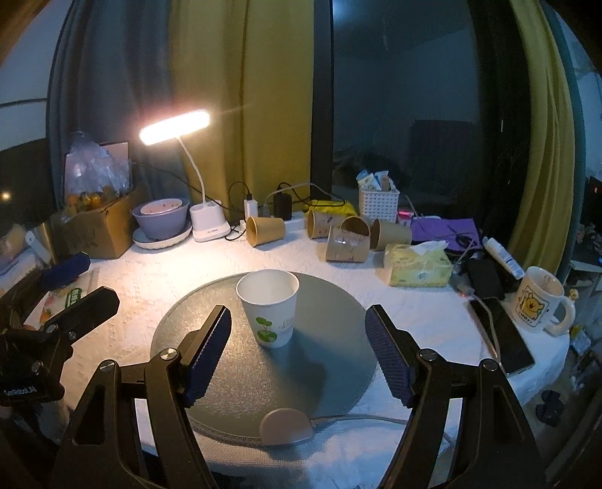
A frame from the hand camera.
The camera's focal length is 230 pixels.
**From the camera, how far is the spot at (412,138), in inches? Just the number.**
27.5

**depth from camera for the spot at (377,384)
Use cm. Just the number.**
22.1

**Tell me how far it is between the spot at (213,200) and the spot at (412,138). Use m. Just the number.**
0.701

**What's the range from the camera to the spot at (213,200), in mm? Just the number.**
591

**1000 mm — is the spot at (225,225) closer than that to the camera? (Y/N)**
Y

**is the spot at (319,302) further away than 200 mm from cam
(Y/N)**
Y

